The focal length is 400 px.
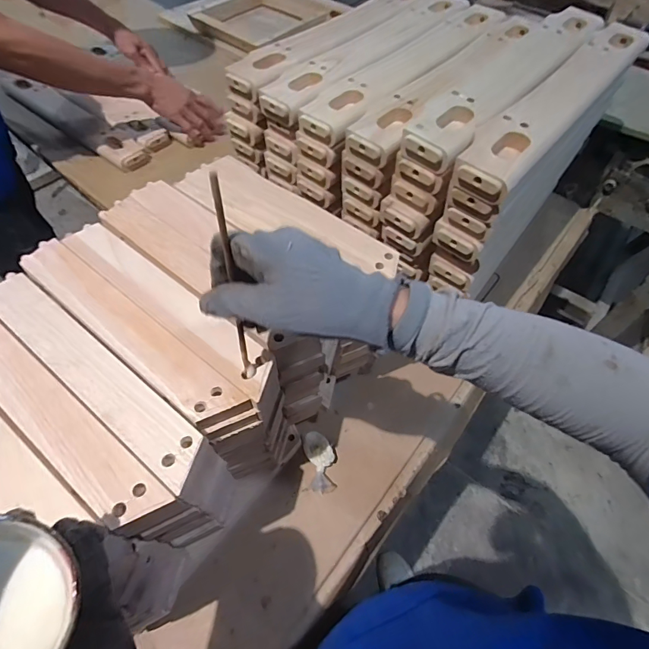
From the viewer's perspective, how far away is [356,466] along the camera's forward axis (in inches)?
21.29

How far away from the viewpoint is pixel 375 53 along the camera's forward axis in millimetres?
610

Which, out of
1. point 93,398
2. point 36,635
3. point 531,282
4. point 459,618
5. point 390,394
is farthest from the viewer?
point 531,282

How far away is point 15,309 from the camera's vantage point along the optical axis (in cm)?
38.9

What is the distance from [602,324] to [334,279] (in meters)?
1.162

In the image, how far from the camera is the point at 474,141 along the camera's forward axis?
1.459ft

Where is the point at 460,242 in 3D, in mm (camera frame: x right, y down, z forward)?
(166, -100, 489)

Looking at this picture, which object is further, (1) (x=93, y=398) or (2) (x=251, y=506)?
(2) (x=251, y=506)

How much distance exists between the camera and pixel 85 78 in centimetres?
75.2

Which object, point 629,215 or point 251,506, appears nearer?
point 251,506

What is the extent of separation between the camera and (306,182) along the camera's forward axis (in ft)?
1.925

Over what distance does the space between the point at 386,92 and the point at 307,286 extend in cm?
43.9

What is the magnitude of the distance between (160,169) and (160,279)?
0.573 metres

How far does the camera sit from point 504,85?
514mm

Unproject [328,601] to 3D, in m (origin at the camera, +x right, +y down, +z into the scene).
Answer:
(0.006, 0.323, 0.468)

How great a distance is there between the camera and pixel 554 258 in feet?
2.499

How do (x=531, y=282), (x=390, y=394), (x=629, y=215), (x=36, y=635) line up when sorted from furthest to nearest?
(x=629, y=215) → (x=531, y=282) → (x=390, y=394) → (x=36, y=635)

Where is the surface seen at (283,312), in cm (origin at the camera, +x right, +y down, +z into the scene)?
(-2.5, -0.7, 24.8)

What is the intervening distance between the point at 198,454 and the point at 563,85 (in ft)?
1.972

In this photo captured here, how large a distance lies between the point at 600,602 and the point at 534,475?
35.5cm

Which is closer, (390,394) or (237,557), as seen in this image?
(237,557)

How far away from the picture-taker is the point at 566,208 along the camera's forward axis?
2.724ft

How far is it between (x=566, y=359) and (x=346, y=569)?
386 mm
